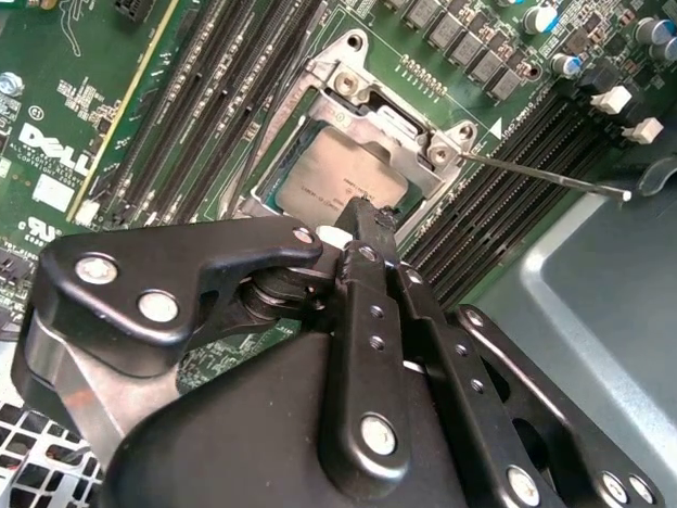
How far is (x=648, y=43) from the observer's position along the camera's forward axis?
156 millimetres

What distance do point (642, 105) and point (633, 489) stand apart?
13.5 centimetres

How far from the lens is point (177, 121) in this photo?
6.21 inches

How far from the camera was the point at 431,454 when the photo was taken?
2.84 inches

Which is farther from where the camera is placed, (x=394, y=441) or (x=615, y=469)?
(x=615, y=469)

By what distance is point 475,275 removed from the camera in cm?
20.4

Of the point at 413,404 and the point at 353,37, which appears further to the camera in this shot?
the point at 353,37

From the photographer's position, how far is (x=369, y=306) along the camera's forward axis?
0.307 ft

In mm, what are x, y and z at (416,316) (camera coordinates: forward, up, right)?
(106, -15, 19)

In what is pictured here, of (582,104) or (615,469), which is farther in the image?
(582,104)

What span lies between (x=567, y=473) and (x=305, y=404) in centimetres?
5.7

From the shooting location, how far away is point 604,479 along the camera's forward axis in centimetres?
8.1

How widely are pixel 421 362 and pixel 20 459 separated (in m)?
0.236

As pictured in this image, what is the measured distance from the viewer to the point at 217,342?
0.704 ft

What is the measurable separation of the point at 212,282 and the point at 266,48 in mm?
100

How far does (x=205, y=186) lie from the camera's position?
6.80 inches

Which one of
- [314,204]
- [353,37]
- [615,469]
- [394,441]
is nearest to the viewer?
[394,441]

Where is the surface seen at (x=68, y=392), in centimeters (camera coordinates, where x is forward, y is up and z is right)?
(6.7, -2.2, -4.3)

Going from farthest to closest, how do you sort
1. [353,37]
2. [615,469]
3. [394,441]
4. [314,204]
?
[314,204] → [353,37] → [615,469] → [394,441]

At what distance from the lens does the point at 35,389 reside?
7.5cm

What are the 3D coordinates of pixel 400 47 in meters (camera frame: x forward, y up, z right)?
(0.154, 0.075, 0.023)

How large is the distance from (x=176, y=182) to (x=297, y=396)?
0.413ft
